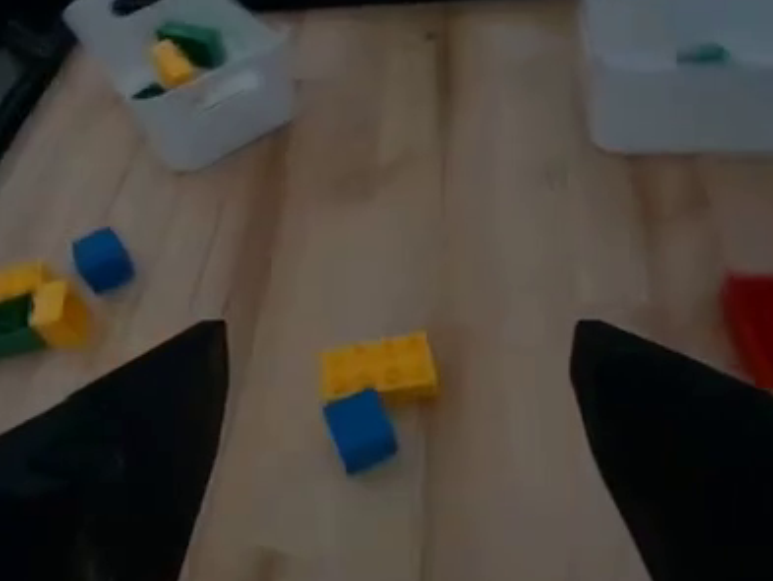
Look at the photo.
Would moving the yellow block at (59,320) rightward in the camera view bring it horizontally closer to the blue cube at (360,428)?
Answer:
yes
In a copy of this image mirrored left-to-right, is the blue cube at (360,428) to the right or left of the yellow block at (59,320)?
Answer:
left
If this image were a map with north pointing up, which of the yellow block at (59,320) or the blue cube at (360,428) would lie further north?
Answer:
the yellow block
